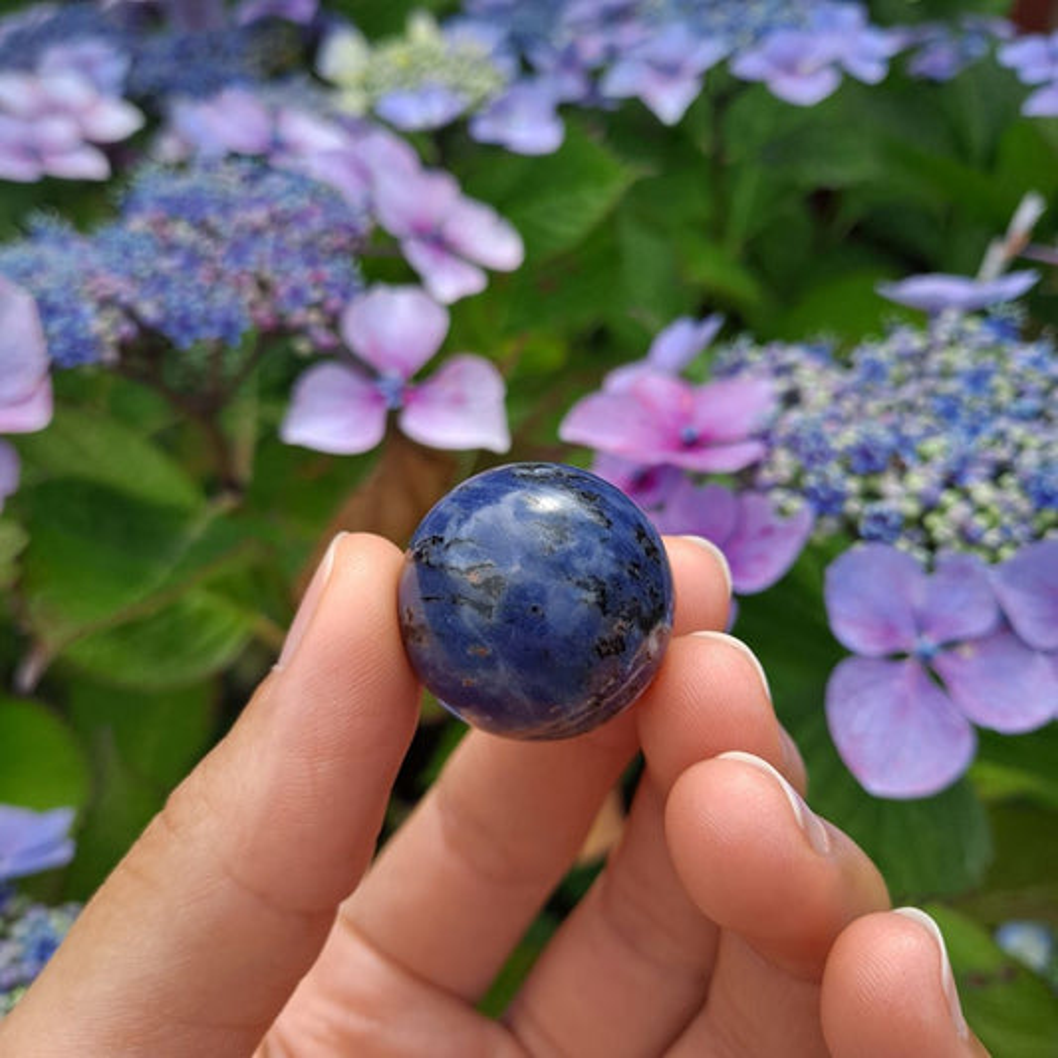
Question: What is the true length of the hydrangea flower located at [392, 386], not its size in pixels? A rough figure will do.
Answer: about 4 centimeters

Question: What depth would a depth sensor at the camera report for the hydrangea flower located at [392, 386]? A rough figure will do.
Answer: about 32 centimeters

